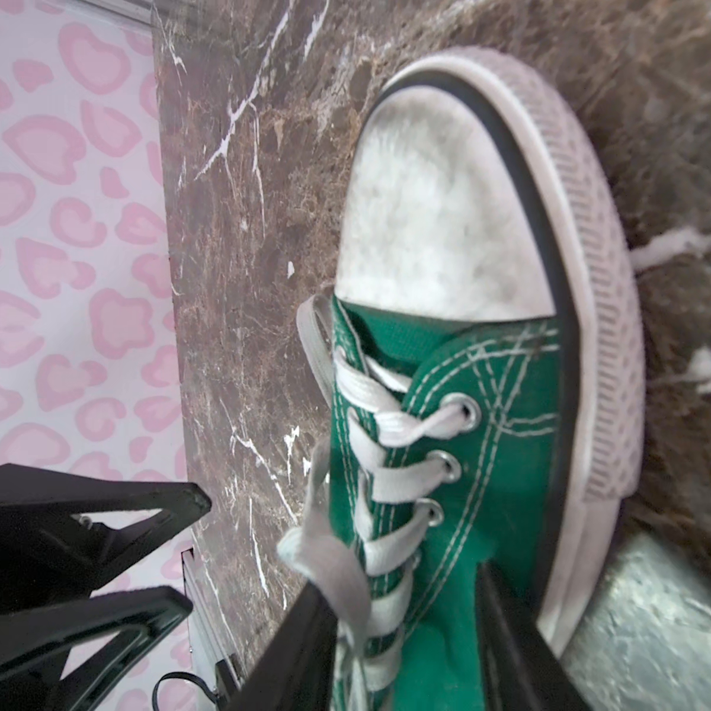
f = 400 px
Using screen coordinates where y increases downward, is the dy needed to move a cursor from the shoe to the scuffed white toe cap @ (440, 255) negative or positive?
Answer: negative
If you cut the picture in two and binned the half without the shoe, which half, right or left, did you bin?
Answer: left
